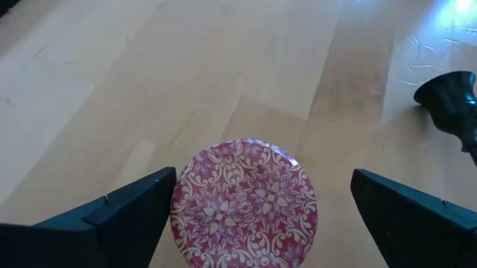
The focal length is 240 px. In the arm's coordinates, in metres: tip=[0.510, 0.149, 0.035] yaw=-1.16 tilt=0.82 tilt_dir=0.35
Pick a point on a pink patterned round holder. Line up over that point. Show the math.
Pink patterned round holder: at (244, 213)
Going straight down, the gripper lands at: (263, 178)
Offset right in the picture ≈ -0.009 m
Offset up in the picture ≈ -0.016 m
Picture right, in the arm's axes = (cos(yaw), sin(yaw)) = (cos(-1.16), sin(-1.16)) = (0.399, -0.917)
Picture up, in the arm's axes = (-sin(yaw), cos(yaw)) = (0.917, 0.399)
Move = offset right × picture right + offset up × picture up = -0.009 × (0.399, -0.917) + (-0.016) × (0.917, 0.399) = (-0.018, 0.002) m
Target = tip + move = (0.510, 0.149) + (-0.018, 0.002) = (0.492, 0.151) m
Length of the move = √((-0.018)² + 0.002²) = 0.018 m
Already lined up (within 0.02 m)? 0.018 < 0.02, so yes
